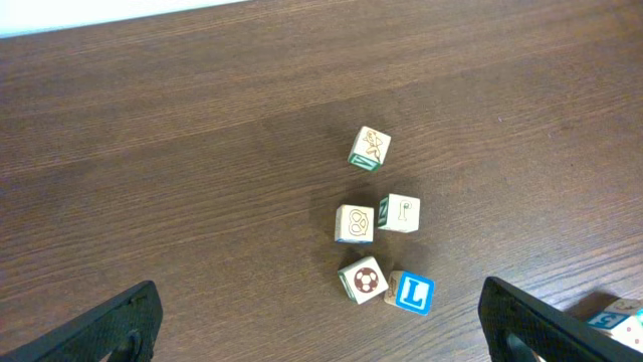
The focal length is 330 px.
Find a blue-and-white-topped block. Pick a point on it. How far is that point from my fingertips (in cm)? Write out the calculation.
Where the fingertips would meet: at (319, 297), depth ≈ 9.5 cm
Blue-and-white-topped block: at (409, 293), depth ≈ 28.1 cm
Forward = object depth - fingertip depth = 28.1 - 9.5 = 18.6 cm
Right of the fingertips ≈ 7.6 cm
Down from the fingertips ≈ 6.2 cm
Distance = sqrt(forward^2 + right^2 + down^2) = sqrt(18.6^2 + 7.6^2 + 6.2^2) = 21.0 cm
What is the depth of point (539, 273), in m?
0.336
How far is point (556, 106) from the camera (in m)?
0.396
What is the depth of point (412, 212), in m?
0.301
